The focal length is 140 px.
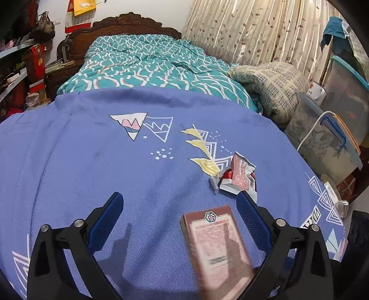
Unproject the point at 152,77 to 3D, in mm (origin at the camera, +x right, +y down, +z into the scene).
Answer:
(-134, -362, 581)

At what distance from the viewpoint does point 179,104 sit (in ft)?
1.228

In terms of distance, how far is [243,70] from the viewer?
61.7 centimetres

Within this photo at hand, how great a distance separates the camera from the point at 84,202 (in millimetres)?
139

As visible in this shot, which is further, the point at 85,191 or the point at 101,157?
the point at 101,157

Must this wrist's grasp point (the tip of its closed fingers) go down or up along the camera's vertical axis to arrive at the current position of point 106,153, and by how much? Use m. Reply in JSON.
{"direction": "up", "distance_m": 0.037}

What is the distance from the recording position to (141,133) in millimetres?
257

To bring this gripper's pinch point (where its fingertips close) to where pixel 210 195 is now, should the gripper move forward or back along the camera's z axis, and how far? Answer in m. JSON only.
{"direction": "forward", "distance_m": 0.062}

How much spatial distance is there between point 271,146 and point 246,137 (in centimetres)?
8.7

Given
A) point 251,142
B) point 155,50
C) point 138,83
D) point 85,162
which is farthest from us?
point 155,50

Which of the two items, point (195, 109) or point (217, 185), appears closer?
point (217, 185)

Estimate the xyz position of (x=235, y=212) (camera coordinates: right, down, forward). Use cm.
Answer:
(7.8, 8.2, 17.9)

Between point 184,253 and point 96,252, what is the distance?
0.096 meters

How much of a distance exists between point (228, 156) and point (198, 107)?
0.629 feet

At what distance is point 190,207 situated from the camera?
0.569 feet

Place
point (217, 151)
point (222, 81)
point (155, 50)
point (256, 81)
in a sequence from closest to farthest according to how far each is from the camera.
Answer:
point (217, 151), point (256, 81), point (222, 81), point (155, 50)

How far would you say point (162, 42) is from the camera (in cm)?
141.3

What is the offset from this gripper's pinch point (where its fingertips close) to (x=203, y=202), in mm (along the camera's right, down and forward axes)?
(30, 30, 51)

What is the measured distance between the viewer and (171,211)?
0.164m

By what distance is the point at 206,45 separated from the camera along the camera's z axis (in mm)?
1457

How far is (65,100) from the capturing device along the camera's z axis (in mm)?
272

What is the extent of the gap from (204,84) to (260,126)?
0.966 ft

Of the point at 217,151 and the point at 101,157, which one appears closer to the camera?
the point at 101,157

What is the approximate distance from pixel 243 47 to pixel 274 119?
1.113 meters

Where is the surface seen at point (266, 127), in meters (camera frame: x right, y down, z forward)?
(0.292, -0.094, 0.418)

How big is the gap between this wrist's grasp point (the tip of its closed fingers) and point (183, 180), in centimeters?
7.1

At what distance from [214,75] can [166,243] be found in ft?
2.679
